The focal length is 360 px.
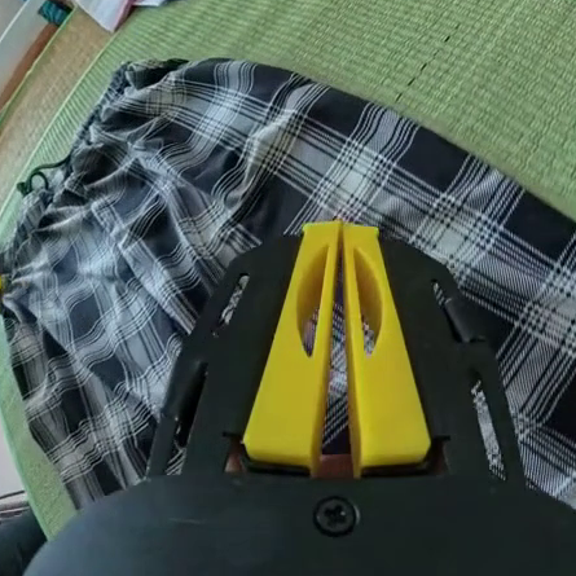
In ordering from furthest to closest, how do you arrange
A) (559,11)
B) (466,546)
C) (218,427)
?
(559,11)
(218,427)
(466,546)

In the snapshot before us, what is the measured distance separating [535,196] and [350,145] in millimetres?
120

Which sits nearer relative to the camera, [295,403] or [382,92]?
[295,403]

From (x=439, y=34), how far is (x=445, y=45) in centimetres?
1.3

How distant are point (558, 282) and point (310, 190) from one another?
161 mm

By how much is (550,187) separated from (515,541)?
19.7 centimetres

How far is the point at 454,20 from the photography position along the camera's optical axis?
0.660ft

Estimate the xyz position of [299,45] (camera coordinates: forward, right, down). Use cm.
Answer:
(26.4, 0.5, -20.2)

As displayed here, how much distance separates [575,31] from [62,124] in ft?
1.984

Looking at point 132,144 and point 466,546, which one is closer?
point 466,546

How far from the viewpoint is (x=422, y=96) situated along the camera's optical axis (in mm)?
209

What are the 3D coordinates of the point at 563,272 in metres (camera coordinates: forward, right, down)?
(0.159, 0.146, -0.004)

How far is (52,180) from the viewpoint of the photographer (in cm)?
40.1

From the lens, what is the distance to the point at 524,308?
168 millimetres

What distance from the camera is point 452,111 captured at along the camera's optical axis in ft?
0.654

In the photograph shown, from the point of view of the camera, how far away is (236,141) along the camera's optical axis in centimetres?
26.8

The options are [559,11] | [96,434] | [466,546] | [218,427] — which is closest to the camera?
[466,546]

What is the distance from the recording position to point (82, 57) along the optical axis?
46.8 centimetres

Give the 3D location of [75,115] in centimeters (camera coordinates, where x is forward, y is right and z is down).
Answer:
(43.1, -30.5, -22.6)

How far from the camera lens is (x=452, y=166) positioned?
191 millimetres

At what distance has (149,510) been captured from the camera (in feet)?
0.168

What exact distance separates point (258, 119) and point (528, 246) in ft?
0.687

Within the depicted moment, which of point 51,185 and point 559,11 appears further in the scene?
point 51,185
